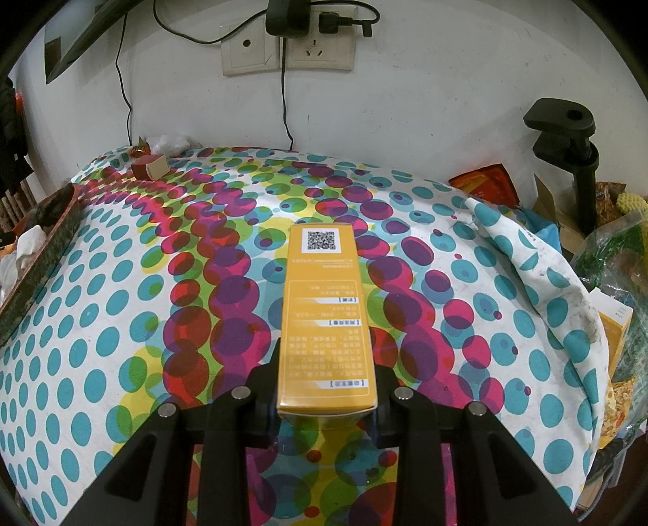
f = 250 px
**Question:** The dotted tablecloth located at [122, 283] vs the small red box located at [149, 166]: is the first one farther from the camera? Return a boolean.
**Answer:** false

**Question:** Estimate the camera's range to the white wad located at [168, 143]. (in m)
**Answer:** 0.30 meters

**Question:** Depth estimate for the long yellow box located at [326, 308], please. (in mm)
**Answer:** 88 millimeters

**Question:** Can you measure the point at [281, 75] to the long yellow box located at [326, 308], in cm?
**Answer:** 28 centimeters

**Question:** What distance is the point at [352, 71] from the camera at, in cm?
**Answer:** 20 centimeters

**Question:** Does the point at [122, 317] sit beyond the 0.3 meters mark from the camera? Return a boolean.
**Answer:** false

